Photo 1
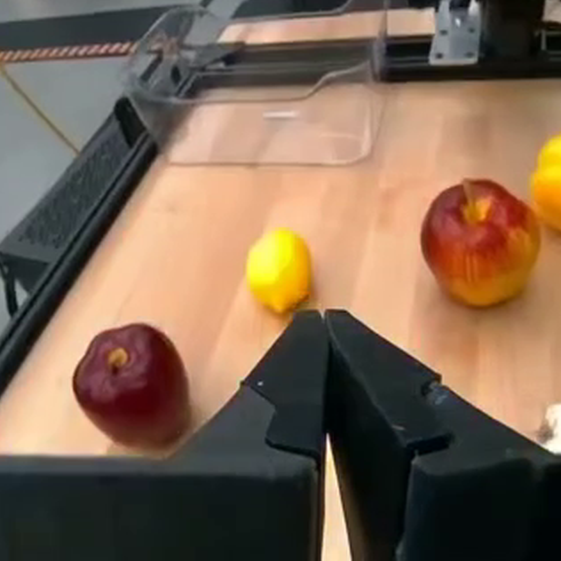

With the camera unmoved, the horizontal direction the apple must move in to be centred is left.
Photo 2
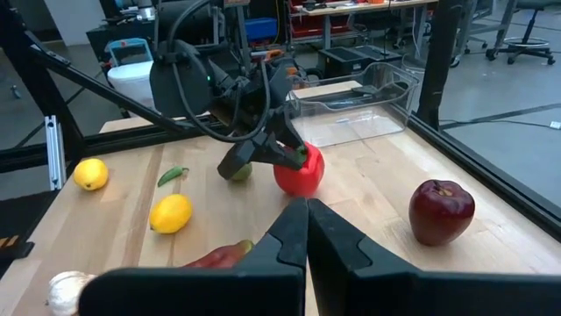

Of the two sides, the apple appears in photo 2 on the right.
